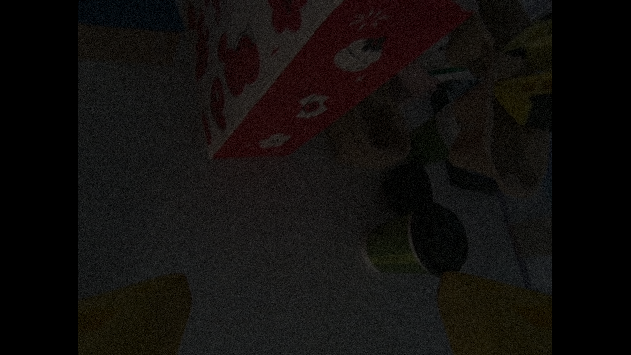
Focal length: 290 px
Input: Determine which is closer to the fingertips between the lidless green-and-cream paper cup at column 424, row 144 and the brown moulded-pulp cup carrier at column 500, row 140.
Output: brown moulded-pulp cup carrier
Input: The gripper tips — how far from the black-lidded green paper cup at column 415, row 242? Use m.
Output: 0.263
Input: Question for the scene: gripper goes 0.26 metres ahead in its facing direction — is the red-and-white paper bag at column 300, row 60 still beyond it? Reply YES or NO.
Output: NO.
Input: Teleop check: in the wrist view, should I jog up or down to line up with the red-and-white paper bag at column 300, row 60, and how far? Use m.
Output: up by 0.058
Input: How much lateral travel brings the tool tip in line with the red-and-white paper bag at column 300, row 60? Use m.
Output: left by 0.007
